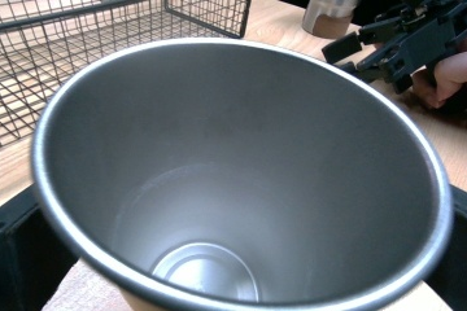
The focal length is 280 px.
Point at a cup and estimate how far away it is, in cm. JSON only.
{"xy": [241, 169], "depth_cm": 12.2}
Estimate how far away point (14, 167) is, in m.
0.189
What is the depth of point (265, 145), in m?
0.112
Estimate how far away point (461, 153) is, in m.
0.246
